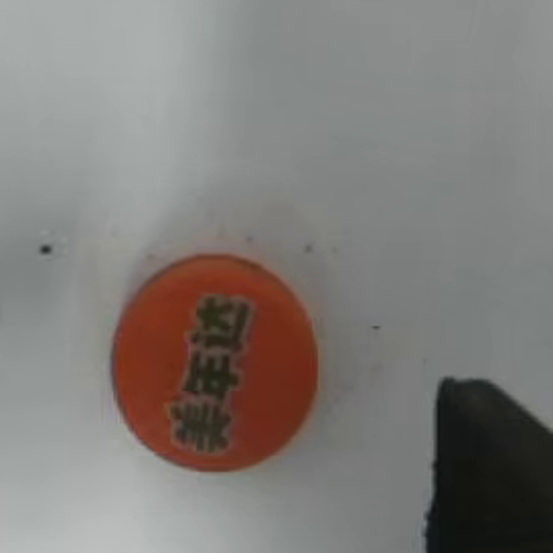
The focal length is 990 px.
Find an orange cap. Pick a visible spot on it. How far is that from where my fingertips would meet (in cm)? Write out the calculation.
Where the fingertips would meet: at (191, 465), depth ≈ 12.1 cm
Orange cap: at (217, 349), depth ≈ 12.7 cm
Ahead = object depth - fingertip depth = 12.7 - 12.1 = 0.6 cm
Right of the fingertips ≈ 0.3 cm
Down from the fingertips ≈ -1.4 cm
Total distance = √(ahead² + right² + down²) = √(0.6² + 0.3² + (-1.4)²) = 1.6 cm
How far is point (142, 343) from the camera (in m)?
0.129
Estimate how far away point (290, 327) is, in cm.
12.8
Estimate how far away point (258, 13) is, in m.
0.139
